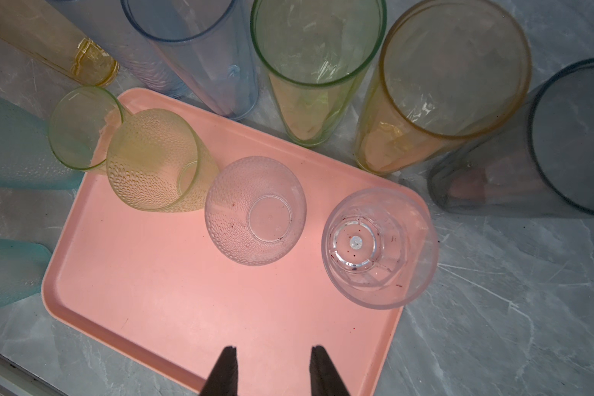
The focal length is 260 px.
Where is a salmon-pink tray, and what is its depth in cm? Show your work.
Location: (141, 282)
Opposite edges: (72, 207), (393, 331)
Size in the image = √((393 − 72)² + (331 − 207)²) = 344 px
True size ≈ 38.6 cm
Depth = focal length × true size ÷ size in the image = 260 × 38.6 ÷ 344 = 29.2 cm
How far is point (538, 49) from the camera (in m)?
0.28
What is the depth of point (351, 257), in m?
0.28
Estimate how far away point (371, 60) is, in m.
0.15
